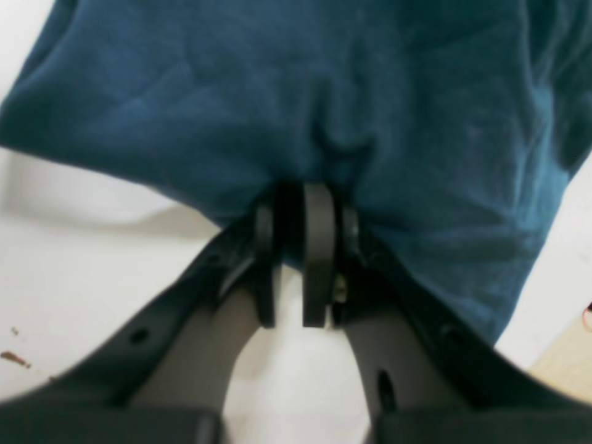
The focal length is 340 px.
Is the separation between point (136,86) and the camera under 8 inches? yes
How far is point (167,350) from where the picture was taken, in inches? 2 inches
closest to cam between point (137,241) and point (566,324)? point (137,241)
Which one's nearer, point (279,157) or point (422,355)? point (422,355)
Determine the distance from point (167,350) to point (566,324). Use inches. 7 inches
Along the viewing direction, how far away is point (484,109), in inches? 5 inches
How far is it from point (484,109) over to point (136,86), in inches? 4 inches
